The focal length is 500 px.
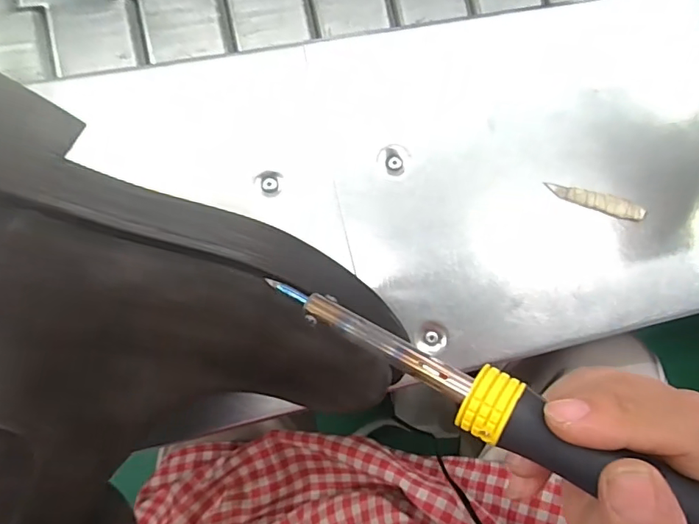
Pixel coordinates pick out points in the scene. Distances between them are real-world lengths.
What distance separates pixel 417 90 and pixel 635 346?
11.90 inches

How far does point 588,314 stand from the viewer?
1.098ft

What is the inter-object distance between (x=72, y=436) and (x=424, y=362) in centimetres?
12.6

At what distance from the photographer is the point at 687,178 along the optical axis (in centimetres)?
34.3

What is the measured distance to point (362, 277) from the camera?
1.136 ft

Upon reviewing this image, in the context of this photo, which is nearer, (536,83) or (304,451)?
(536,83)

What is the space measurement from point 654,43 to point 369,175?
0.250m

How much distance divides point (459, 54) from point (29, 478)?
13.75 inches

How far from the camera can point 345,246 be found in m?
0.349

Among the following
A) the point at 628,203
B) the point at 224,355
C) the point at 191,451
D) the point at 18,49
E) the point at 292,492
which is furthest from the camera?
the point at 191,451

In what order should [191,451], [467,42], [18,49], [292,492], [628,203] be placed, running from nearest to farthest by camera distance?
[628,203], [467,42], [18,49], [292,492], [191,451]

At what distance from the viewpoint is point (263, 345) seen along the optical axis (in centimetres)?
22.8

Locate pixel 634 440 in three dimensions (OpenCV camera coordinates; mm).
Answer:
(85, 53, 133)

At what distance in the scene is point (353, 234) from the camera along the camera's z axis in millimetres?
350

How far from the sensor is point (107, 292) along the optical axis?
0.639 feet

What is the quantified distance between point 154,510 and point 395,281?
0.353 metres

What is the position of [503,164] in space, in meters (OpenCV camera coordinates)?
(0.114, -0.070, 0.350)

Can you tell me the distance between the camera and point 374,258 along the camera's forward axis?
1.144 feet

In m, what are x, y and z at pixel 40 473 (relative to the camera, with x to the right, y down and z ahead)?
(-0.101, 0.072, 0.187)

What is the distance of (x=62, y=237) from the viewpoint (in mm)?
193

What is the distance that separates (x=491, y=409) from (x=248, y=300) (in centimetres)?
11.2

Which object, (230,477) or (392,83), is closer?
(392,83)
